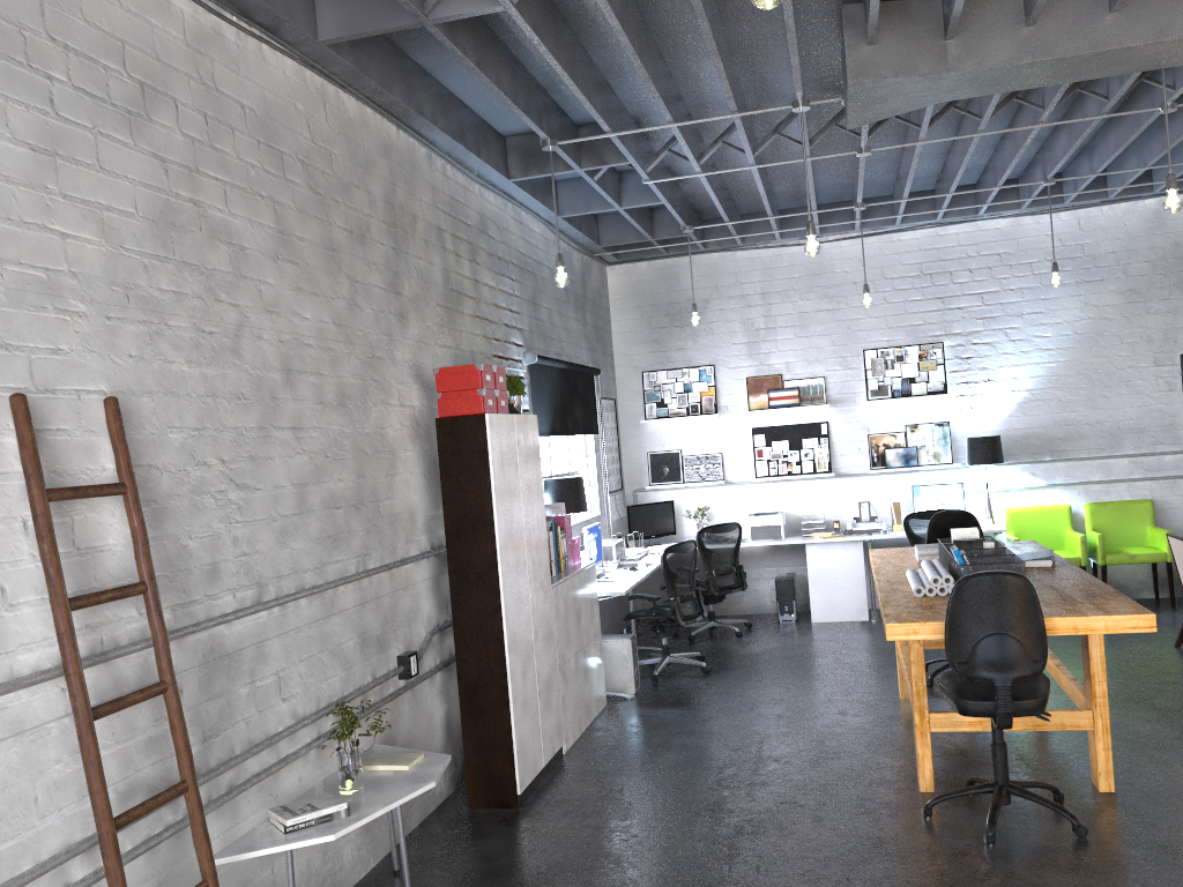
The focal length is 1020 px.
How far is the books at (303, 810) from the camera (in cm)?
383.3
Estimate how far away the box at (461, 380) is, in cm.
538.7
